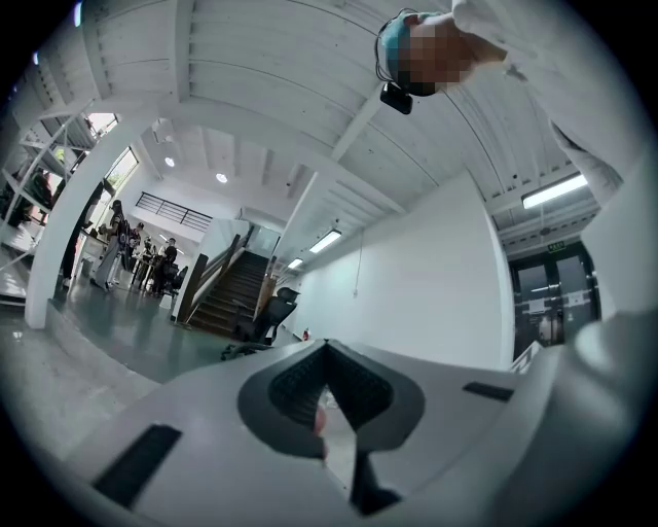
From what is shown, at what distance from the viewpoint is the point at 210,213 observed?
5342 mm

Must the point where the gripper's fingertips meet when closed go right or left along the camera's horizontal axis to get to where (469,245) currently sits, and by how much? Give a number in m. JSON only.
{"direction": "right", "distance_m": 1.294}

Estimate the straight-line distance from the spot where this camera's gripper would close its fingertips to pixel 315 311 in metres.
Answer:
3.802

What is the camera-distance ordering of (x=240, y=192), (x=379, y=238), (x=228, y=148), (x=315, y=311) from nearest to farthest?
(x=379, y=238) < (x=315, y=311) < (x=228, y=148) < (x=240, y=192)

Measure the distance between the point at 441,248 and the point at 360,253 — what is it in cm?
149.7

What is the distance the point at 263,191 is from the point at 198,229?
3.170 m

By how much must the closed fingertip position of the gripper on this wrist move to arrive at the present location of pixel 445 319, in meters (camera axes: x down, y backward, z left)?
(0.453, -1.058, -1.048)

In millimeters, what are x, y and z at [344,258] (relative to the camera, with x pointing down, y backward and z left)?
(-104, -3245, -335)

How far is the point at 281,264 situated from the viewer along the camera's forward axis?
554.8 cm

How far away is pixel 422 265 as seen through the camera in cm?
158.5

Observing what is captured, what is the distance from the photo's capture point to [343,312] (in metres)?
2.648

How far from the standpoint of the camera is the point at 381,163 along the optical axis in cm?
158.3

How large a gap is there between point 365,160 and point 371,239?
4.352 feet

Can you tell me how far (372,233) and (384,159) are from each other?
129.6 centimetres

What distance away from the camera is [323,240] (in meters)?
2.962

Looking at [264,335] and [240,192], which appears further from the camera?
[240,192]

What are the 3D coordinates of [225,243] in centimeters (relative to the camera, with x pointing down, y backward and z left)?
(-52.0, -351.4, 263.1)

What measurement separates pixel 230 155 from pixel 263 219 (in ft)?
10.654

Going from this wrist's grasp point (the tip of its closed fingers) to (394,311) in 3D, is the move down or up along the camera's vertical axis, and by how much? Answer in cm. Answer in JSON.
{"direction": "down", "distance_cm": 51.7}

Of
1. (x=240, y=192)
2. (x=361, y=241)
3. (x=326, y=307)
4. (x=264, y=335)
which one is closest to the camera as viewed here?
(x=264, y=335)

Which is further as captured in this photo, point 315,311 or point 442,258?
point 315,311

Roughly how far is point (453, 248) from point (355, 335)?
173.3 centimetres

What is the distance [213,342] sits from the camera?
183.7cm

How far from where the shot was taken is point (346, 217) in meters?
2.767

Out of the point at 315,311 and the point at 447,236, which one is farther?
the point at 315,311

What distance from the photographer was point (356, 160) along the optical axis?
1.627m

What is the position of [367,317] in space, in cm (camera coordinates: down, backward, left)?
(76.1, -209.3, -54.4)
